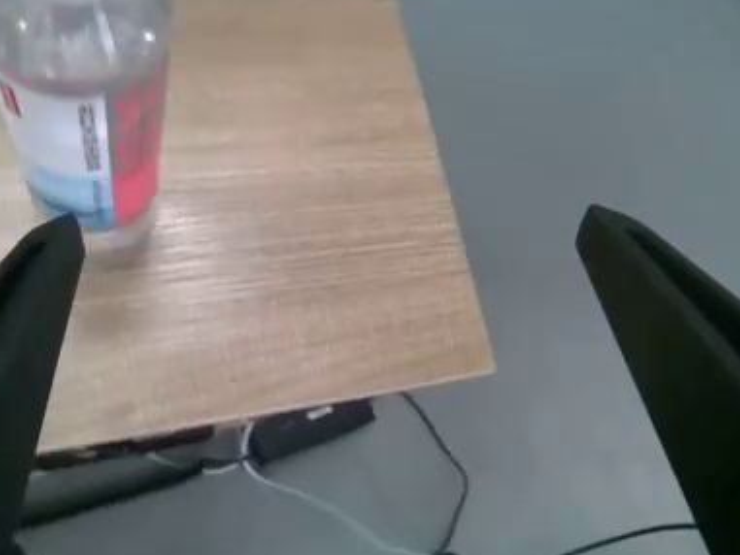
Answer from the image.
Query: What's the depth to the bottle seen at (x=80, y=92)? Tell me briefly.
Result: I'd estimate 16.1 cm.
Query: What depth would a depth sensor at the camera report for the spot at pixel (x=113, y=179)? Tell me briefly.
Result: 21.3 cm or so.
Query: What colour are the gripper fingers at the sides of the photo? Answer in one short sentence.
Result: The gripper fingers are black.
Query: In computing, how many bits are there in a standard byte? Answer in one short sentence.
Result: A standard byte has eight bits.
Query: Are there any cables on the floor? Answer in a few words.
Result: Yes, there are cables.
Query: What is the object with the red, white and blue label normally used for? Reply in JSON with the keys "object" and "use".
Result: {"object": "bottle", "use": "holding liquid, such as a drink"}
